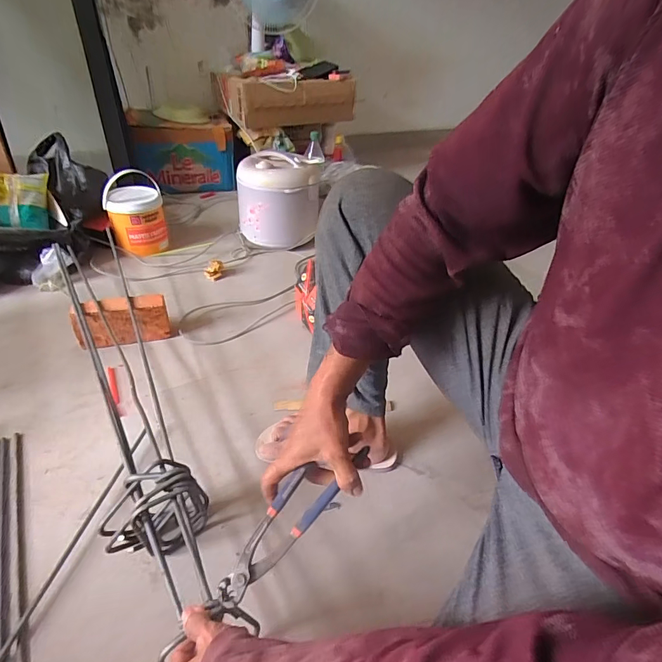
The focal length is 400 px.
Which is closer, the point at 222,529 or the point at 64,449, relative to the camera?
the point at 222,529

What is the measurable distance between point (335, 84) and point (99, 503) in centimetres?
158.4

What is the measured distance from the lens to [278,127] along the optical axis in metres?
1.51

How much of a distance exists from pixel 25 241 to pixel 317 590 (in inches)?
41.31

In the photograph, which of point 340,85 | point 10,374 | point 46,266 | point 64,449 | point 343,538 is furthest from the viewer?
point 340,85

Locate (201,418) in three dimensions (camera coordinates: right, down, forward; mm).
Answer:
(-252, 170, 782)

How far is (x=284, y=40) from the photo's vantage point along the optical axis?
1.59 meters

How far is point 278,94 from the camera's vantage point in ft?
4.70

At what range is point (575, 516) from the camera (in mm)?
290

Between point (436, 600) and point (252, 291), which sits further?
point (252, 291)

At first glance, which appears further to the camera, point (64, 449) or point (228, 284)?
point (228, 284)

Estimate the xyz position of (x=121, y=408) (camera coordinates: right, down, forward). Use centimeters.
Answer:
(-41.2, 15.1, 78.9)

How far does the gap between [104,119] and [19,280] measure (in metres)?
0.61

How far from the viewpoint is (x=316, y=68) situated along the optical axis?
1565 millimetres

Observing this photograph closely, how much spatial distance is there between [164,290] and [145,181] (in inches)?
14.10

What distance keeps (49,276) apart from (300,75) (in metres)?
1.13

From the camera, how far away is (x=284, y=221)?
1234mm

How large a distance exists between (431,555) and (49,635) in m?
0.52

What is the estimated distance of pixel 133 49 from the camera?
1.32 m

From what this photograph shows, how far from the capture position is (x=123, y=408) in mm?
789

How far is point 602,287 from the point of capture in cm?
22.9

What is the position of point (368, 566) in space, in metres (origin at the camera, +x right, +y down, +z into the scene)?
(0.055, 0.349, 0.595)

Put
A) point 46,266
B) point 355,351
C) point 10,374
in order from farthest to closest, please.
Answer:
point 46,266 > point 10,374 > point 355,351
